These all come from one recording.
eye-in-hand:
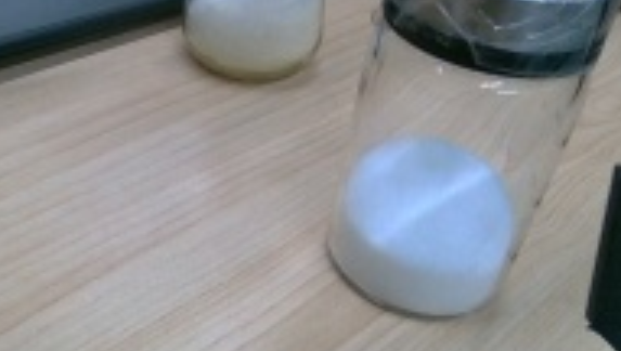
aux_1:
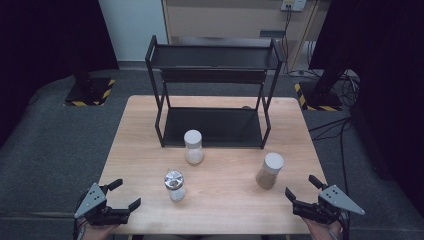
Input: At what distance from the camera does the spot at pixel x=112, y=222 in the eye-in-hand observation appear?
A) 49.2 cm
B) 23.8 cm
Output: B
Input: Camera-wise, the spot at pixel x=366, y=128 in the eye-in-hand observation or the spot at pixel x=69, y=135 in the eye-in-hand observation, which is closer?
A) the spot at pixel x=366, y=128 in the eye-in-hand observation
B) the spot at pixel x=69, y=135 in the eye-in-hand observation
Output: A
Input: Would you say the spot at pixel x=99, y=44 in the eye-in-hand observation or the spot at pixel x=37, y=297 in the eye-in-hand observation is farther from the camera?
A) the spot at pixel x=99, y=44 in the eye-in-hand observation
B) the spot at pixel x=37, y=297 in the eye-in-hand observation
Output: A
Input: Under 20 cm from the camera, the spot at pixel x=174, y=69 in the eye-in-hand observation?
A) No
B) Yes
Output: A
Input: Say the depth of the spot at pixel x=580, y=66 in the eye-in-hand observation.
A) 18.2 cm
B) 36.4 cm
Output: A
